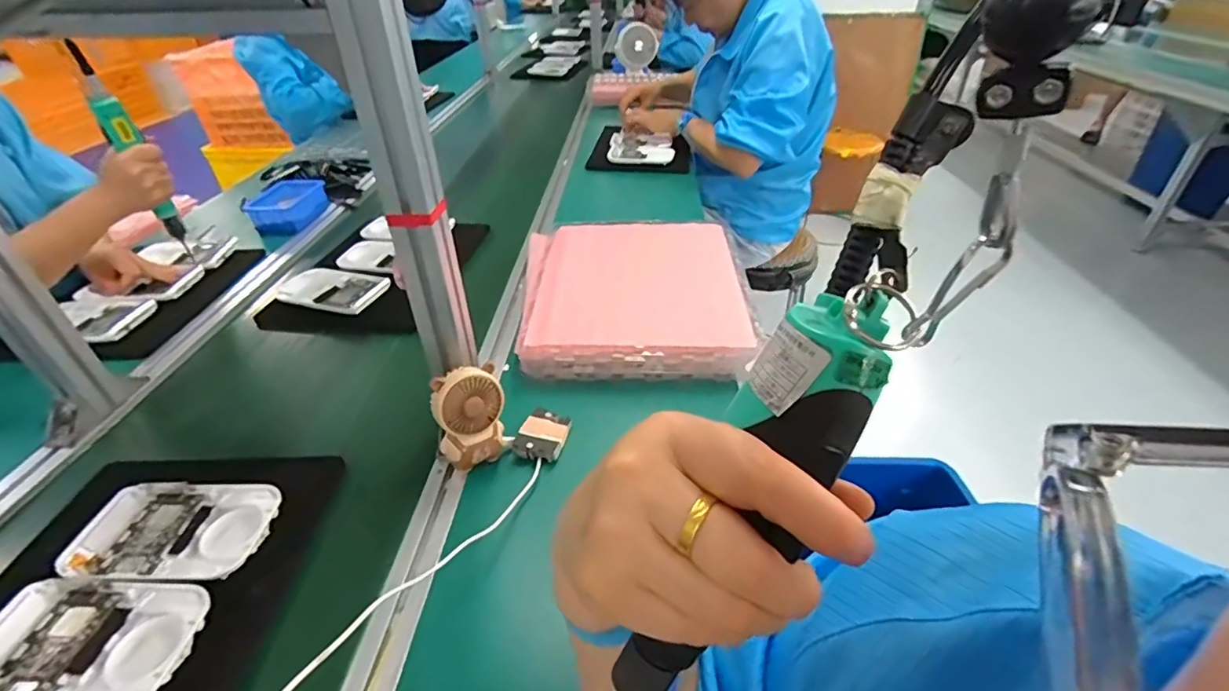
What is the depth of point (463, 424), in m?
0.526
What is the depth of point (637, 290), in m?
0.749
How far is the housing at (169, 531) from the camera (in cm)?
49.5
